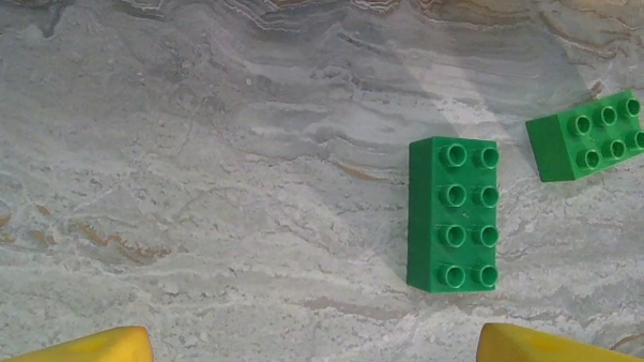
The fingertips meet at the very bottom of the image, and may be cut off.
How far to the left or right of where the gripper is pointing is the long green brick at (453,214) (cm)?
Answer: 5.7 to the right
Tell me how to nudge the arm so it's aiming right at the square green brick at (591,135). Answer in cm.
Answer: 12.9 to the right, 1.2 up
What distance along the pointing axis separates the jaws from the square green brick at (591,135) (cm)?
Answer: 11.7
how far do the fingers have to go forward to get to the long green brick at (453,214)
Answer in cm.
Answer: 8.3
